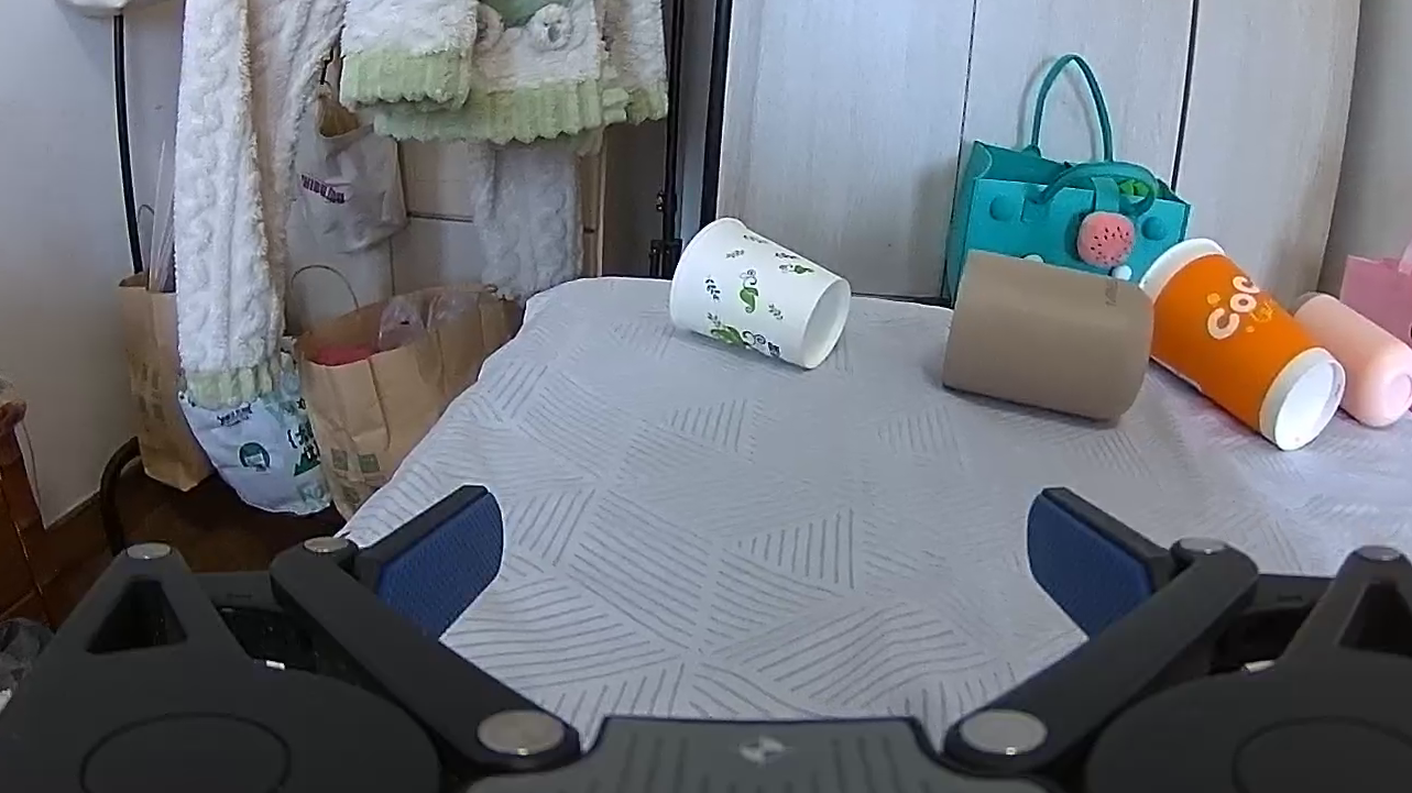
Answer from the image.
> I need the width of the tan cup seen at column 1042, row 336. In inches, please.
Best guess: 2.9 in.
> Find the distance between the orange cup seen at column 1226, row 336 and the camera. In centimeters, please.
About 41.8 cm.
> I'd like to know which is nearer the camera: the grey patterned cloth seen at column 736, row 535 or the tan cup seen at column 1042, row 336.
The closer one is the grey patterned cloth.
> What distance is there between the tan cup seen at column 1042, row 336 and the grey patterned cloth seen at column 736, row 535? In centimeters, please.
About 19.2 cm.
